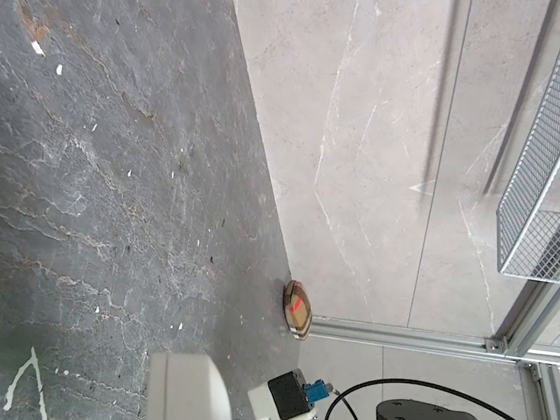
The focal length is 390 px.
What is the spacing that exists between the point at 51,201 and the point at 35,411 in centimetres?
9.2

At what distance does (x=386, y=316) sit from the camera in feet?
3.08

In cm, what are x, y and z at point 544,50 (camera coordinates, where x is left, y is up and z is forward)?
(-25.7, 14.9, 47.0)

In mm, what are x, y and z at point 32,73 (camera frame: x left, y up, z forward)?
(109, 57, 157)

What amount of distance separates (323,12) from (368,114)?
0.14 metres

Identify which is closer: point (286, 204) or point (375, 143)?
point (375, 143)

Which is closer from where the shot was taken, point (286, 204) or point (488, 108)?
point (488, 108)

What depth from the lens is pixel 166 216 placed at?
0.28 m

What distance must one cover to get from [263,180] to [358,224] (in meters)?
0.22

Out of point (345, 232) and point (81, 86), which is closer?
point (81, 86)

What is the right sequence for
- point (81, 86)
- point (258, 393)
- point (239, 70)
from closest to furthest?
1. point (81, 86)
2. point (258, 393)
3. point (239, 70)

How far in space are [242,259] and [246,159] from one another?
11.3 cm

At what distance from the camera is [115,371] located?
22.0cm

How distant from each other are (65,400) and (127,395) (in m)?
0.06

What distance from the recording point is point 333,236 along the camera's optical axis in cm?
74.8

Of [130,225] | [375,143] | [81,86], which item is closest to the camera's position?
[81,86]

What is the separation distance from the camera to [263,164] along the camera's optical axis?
21.95 inches

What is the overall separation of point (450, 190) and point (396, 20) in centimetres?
26.4

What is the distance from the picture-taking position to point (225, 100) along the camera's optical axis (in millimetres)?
398

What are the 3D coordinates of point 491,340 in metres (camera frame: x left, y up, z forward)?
(-0.427, -0.259, 0.933)

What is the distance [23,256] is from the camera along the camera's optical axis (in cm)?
15.2

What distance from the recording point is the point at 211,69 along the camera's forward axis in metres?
0.36

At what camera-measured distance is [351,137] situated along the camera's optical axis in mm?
574
